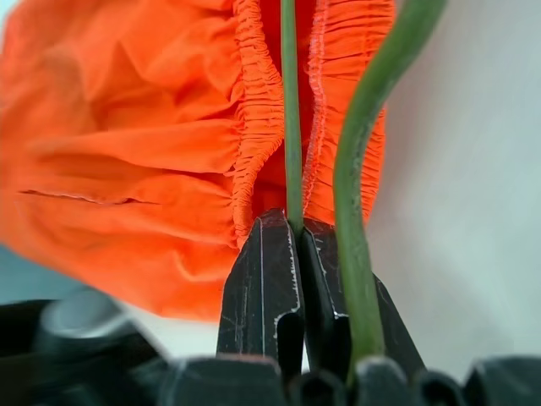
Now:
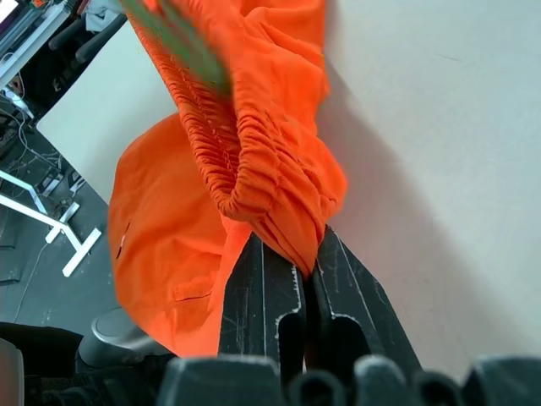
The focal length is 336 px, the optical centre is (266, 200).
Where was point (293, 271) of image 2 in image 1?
on the gripper
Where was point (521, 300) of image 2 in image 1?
out of view
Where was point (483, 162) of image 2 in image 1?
out of view
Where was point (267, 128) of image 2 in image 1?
moved
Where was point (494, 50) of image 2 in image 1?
out of view
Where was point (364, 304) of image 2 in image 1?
on the gripper
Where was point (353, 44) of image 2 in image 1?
out of view
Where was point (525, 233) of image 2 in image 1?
out of view
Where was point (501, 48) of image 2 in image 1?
out of view
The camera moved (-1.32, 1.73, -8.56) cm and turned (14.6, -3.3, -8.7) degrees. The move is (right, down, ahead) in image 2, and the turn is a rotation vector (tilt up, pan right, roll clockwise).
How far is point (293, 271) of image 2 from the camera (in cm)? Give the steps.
Match in image 1: it moves with the camera, so can't triangulate
Depth by eye ≈ 6.5 cm
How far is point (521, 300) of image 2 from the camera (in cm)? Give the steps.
Match in image 1: out of view, so can't triangulate
Depth by eye ≈ 14.9 cm
